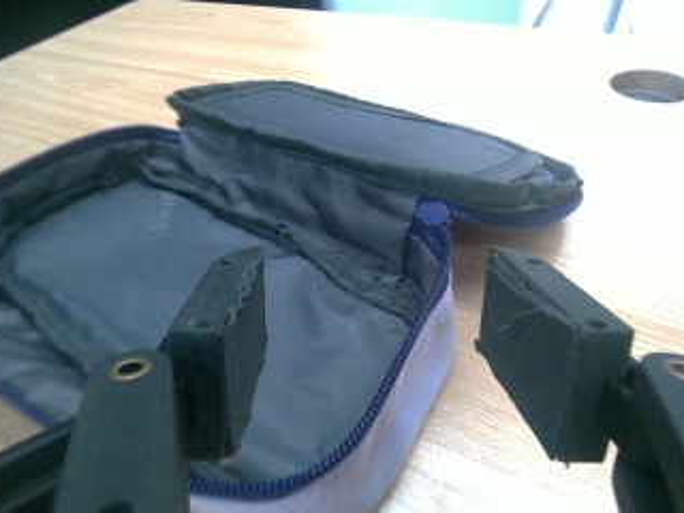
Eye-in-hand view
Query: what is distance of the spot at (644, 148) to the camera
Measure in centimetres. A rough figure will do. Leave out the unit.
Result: 26
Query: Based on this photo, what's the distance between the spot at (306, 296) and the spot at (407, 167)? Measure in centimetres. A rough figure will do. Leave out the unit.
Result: 7
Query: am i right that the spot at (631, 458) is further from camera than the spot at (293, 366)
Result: No
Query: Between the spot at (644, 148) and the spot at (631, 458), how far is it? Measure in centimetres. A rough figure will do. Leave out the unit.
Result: 24
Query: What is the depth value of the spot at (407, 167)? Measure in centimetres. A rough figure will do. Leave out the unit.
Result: 18
